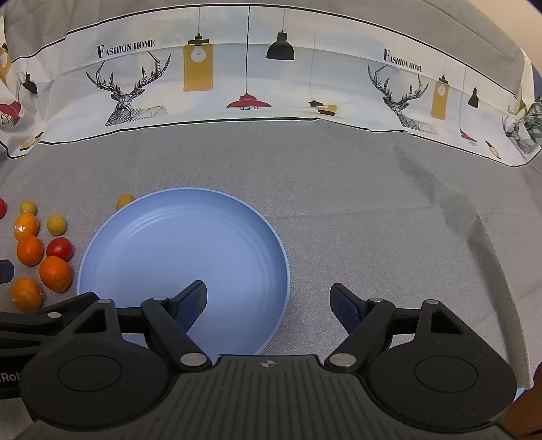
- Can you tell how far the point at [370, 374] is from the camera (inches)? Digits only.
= 2.0
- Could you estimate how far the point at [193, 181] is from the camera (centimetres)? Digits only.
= 30.3
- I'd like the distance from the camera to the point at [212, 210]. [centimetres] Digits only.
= 26.3
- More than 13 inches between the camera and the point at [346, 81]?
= Yes.
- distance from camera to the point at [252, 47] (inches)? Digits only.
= 16.2
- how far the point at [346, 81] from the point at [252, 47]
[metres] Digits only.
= 0.216
